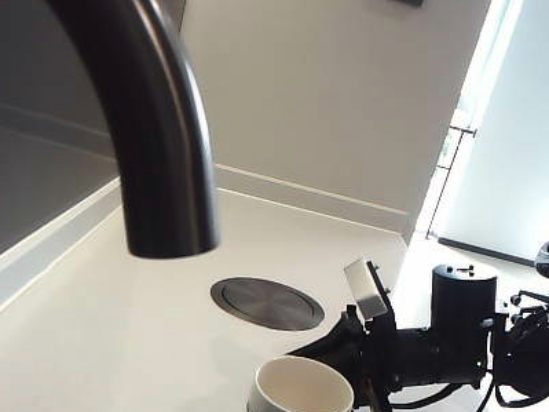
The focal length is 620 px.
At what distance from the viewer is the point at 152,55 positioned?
0.14 meters

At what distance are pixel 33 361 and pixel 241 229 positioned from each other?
1.969 ft

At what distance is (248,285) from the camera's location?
0.93 m

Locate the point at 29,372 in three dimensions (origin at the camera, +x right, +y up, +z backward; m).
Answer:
(-0.235, -0.161, -0.607)

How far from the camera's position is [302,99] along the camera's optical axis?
4.545ft

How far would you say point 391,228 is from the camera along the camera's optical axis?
4.691ft

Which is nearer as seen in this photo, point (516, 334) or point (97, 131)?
point (516, 334)

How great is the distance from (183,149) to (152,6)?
0.03m

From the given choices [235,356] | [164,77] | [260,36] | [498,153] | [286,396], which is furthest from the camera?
[498,153]

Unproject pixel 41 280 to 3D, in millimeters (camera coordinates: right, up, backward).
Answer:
(-293, -95, -805)

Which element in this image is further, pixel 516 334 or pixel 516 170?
pixel 516 170

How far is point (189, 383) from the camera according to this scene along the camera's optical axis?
649 mm

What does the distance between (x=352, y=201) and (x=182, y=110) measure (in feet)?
4.23

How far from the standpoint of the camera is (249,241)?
1.13 metres

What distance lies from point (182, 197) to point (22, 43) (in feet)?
1.91

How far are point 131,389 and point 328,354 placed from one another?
0.20m

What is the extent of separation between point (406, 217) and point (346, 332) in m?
0.86

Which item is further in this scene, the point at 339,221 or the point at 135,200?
the point at 339,221

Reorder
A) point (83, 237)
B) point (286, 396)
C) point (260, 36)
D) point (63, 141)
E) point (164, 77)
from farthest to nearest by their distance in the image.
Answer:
point (260, 36) > point (83, 237) > point (63, 141) > point (286, 396) > point (164, 77)

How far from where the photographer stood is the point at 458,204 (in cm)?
434.8

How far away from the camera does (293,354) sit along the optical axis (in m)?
0.61

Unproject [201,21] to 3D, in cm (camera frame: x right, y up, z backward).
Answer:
(-15.1, 38.5, -135.7)

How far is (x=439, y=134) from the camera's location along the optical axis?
1.39m
